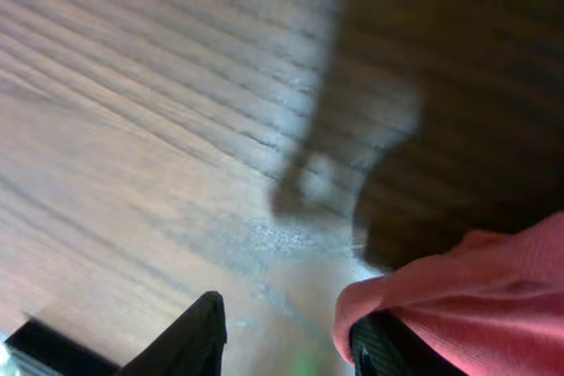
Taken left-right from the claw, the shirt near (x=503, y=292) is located 2 in right.
